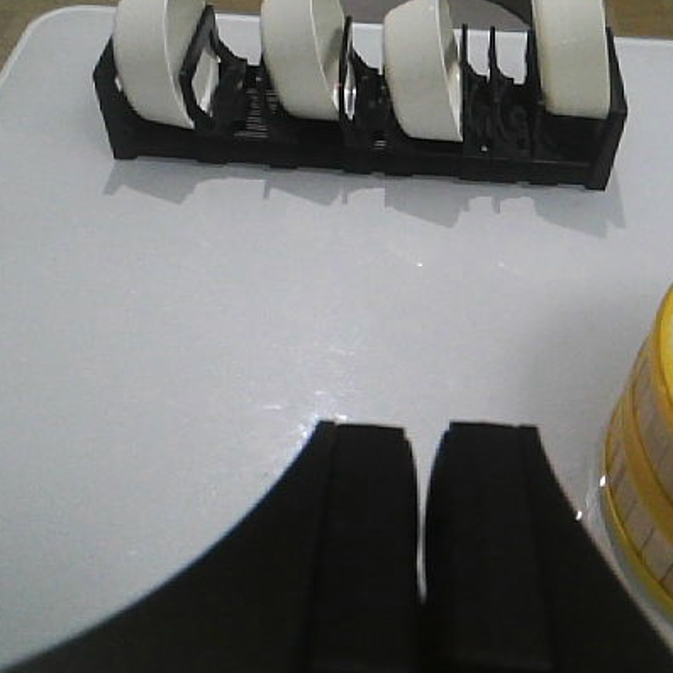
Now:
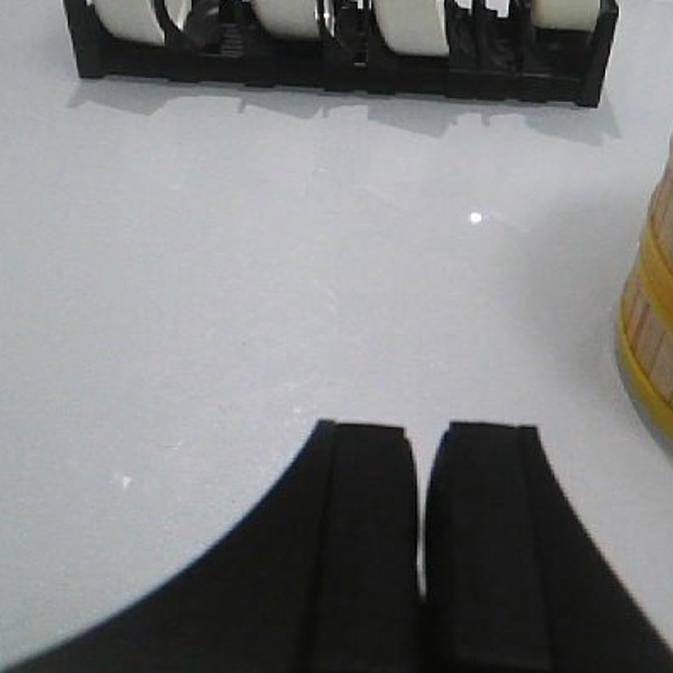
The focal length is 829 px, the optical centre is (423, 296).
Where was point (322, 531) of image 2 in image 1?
on the gripper
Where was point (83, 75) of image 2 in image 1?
[117, 156]
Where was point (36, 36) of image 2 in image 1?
[72, 104]
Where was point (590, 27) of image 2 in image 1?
[601, 117]
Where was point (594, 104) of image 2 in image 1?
[602, 187]
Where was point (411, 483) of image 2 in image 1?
on the gripper
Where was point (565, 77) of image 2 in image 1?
[574, 162]
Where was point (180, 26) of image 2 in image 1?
[207, 108]
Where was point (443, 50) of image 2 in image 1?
[457, 137]
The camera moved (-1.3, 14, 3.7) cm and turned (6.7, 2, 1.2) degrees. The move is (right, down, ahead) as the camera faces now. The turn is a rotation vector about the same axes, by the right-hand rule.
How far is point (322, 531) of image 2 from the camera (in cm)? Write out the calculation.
Same point in image 1: it moves with the camera, so can't triangulate
Estimated depth ≈ 9.1 cm
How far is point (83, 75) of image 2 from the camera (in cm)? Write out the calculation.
Same point in image 1: (117, 156)
Lens distortion: small
Without the rotation = (117, 156) rotated by (-6.7, -2, -1.2) degrees = (86, 260)
Parallax in y = 260 - 75 = 185 px
Pixels from centre = 260 - 296 = -36 px
Depth = (focal length · move down - pixels from centre · move ahead) / parallax = (829 · 14 - (-36) · 3.7) / 185 = (11606 - (-133.2)) / 185 = 11739.2 / 185 = 63.5 cm
